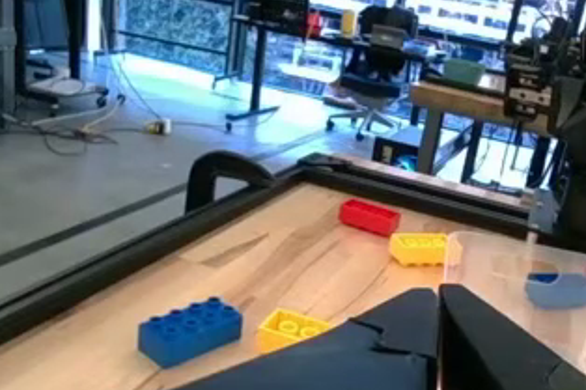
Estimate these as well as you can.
Operator: Would the blue block at (183, 333) make it through a 70 mm-wide passage? Reply YES or NO.
Robot: YES
Operator: If you measured the blue block at (183, 333) with a tape, what would you get along its longest side (mm)? Roughly is fine.
Robot: Around 69 mm, longest side.
Operator: What depth would a depth sensor at the camera report for the red block at (362, 213) (mm)? Roughly is fine.
Robot: Estimated at 698 mm.
Operator: Estimate the distance that separates the red block at (362, 213) and the yellow block at (417, 249). Use mm. Roughly is fine.
Robot: Best guess: 98 mm.
